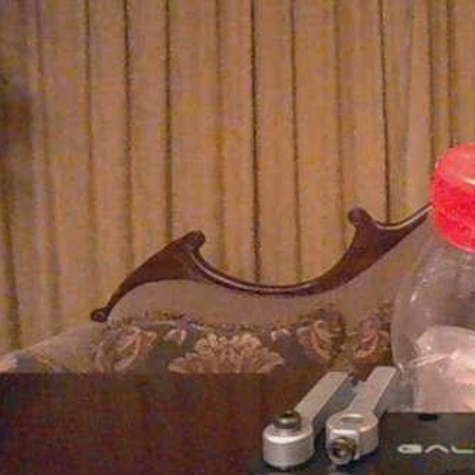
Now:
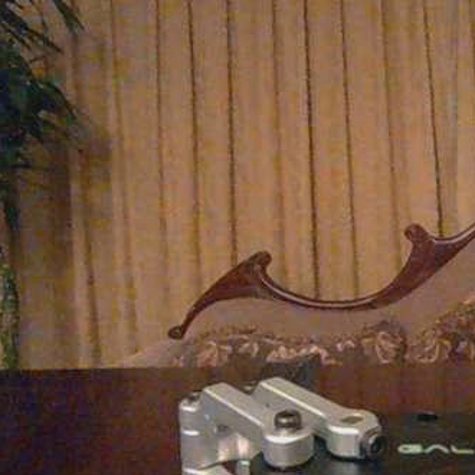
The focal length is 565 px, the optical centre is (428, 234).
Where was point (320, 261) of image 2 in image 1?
[261, 241]
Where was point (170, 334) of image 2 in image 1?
[93, 317]
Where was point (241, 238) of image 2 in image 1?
[176, 214]
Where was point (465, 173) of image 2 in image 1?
[415, 156]
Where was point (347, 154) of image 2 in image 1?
[293, 131]
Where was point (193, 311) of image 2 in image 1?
[119, 293]
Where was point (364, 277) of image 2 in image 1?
[306, 260]
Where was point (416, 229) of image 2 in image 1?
[360, 213]
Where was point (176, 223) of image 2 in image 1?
[105, 196]
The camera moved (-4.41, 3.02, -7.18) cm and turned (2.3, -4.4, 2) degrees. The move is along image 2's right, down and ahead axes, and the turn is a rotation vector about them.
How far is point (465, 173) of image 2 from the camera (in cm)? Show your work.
Match in image 1: (415, 156)
Lens distortion: small
Without the rotation = (415, 156) rotated by (-2.3, 4.4, -2) degrees = (456, 179)
Disparity in x = 456 - 465 = -9 px, too small to triangulate
Depth ≈ 247.4 cm
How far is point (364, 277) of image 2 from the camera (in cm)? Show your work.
Match in image 1: (306, 260)
Lens distortion: small
Without the rotation = (306, 260) rotated by (-2.3, 4.4, -2) degrees = (352, 286)
Disparity in x = 352 - 364 = -12 px
Pixels from centre = 352 - 428 = -76 px
Depth = (focal length × move right - pixels from centre × move ahead) / disparity = (565 × (-4.41) - (-76) × (-7.18)) / (-12) = (-2491.65 - 545.68) / (-12) = -3037.33 / (-12) = 253.1 cm
